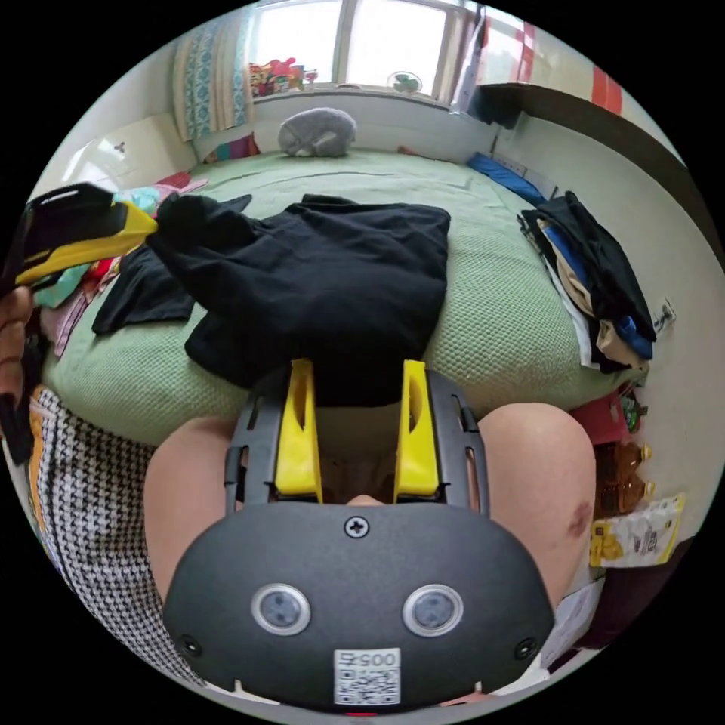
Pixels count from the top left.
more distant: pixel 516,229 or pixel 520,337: pixel 516,229
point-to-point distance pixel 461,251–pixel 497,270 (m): 0.067
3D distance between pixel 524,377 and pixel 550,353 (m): 0.064
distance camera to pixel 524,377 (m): 0.226
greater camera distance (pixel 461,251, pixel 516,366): pixel 461,251
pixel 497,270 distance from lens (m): 0.284
